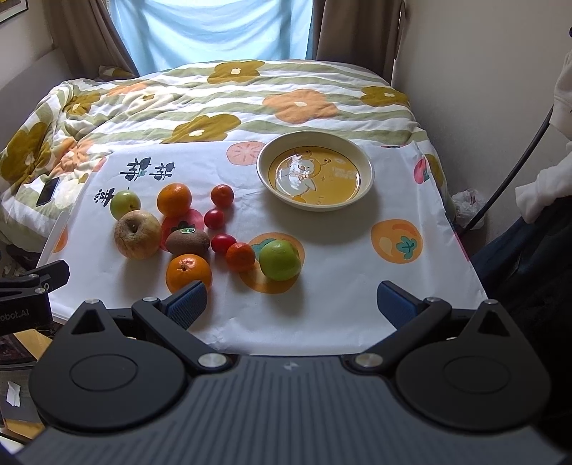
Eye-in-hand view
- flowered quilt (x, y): x=250, y=107
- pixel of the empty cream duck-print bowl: x=315, y=206
